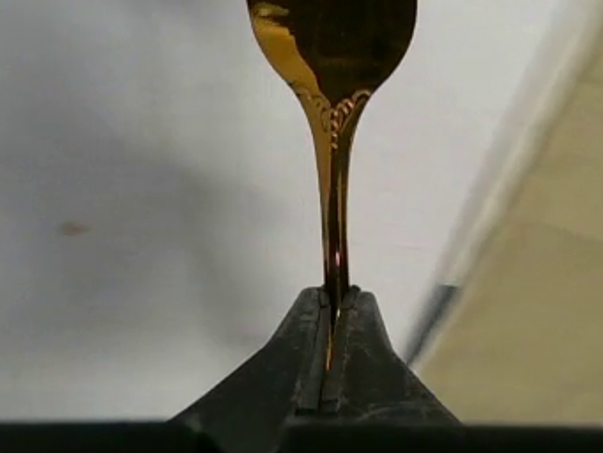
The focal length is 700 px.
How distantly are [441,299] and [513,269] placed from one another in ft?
0.09

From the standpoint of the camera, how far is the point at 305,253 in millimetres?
215

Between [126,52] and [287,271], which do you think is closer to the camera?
[126,52]

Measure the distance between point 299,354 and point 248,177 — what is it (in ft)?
0.33

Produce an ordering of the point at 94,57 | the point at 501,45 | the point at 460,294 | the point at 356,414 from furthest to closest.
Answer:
the point at 460,294 → the point at 501,45 → the point at 94,57 → the point at 356,414

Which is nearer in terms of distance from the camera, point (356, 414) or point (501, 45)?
point (356, 414)

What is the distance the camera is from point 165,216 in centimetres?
19.8

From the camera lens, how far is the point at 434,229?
0.22 meters

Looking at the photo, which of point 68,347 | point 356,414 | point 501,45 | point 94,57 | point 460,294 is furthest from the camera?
point 460,294

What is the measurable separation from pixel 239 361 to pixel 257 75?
9.8 cm

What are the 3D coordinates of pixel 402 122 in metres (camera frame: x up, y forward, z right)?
(0.030, 0.198, 0.029)

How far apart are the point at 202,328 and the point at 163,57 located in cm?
8.7

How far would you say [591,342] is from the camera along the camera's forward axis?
265 millimetres

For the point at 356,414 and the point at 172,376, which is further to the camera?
the point at 172,376

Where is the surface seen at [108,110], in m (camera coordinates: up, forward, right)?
(0.029, 0.178, -0.048)

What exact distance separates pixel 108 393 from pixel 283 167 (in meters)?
0.09

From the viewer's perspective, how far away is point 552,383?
0.27 m

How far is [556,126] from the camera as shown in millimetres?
209

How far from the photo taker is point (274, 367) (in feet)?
0.33

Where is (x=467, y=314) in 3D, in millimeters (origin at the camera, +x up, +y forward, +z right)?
(-31, 242, 59)

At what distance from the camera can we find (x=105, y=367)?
0.724 feet

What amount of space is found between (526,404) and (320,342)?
0.644ft

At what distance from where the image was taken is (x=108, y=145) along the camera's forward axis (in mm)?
183
